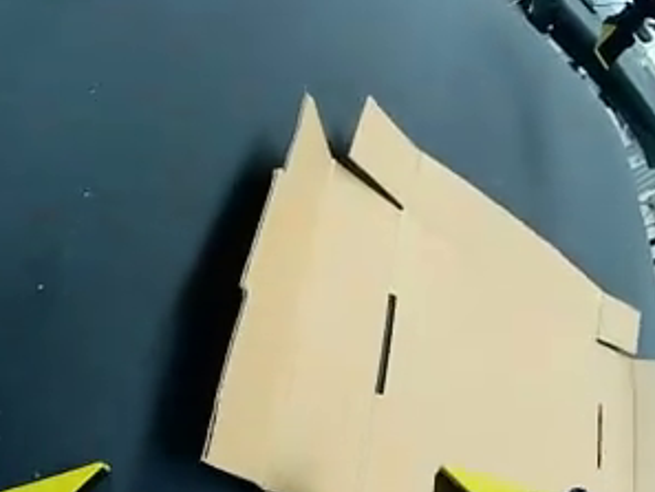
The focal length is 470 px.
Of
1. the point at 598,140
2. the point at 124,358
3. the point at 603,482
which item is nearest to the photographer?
the point at 124,358

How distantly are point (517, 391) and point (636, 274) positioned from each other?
0.286 metres

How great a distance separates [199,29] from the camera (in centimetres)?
21.2

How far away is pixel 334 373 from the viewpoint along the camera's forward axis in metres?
0.165

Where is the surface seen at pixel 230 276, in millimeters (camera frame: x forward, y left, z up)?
(163, 34, -11)

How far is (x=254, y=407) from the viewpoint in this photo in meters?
0.137

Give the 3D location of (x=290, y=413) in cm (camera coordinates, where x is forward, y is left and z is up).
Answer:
(14.9, 1.2, -5.6)

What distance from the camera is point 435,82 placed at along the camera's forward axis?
30.7 centimetres

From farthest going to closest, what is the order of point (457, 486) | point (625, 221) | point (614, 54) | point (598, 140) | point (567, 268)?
point (598, 140) > point (625, 221) > point (614, 54) > point (567, 268) > point (457, 486)

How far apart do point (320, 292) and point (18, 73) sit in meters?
0.154

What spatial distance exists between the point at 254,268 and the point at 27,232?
7.7 centimetres

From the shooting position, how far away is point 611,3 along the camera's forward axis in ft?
4.134

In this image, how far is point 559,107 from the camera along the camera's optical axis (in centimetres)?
45.4

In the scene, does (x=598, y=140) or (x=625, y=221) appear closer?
(x=625, y=221)

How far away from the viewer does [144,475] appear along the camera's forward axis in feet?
0.387

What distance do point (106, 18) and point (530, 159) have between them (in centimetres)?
30.5

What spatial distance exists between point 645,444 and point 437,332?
0.235m

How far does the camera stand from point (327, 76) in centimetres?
24.4

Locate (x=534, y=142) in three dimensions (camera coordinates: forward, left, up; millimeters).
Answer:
(362, -176, 91)

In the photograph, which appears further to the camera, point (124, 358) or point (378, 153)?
point (378, 153)

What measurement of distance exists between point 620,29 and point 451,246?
0.961 ft

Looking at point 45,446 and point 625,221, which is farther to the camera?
point 625,221

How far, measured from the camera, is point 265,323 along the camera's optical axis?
15.0 cm
